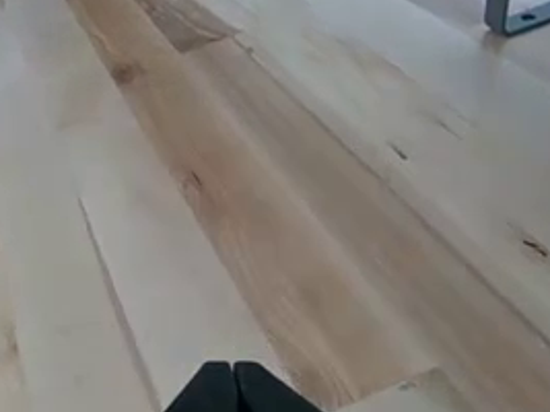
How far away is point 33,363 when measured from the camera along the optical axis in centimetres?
23.9

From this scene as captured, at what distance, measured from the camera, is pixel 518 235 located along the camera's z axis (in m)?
0.264

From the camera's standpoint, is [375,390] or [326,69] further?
[326,69]

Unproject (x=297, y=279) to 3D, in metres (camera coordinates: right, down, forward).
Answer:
(0.008, 0.028, 0.259)

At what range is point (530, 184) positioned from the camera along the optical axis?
0.935 ft

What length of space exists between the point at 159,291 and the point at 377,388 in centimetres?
9.4

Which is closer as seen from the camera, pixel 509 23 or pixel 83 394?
pixel 83 394

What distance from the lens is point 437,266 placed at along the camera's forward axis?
25.6 cm

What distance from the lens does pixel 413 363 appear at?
223mm

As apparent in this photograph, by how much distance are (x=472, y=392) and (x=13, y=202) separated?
22.6cm

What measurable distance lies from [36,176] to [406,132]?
0.183m

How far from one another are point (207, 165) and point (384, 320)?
0.124m

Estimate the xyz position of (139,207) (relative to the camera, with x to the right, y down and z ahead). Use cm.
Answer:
(-6.3, 0.0, 30.5)

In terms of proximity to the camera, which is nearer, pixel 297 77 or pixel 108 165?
pixel 108 165

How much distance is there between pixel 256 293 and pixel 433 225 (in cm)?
7.5

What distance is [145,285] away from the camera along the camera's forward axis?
265 millimetres

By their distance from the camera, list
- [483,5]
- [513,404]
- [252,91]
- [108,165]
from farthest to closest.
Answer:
[483,5]
[252,91]
[108,165]
[513,404]

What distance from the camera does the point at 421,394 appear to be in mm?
214

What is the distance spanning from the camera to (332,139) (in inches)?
12.85

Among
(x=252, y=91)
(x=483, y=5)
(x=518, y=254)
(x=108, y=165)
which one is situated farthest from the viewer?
(x=483, y=5)

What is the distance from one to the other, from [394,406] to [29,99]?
11.58 inches

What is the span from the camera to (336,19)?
1.373 feet

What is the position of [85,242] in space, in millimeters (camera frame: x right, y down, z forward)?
(-85, 16, 291)
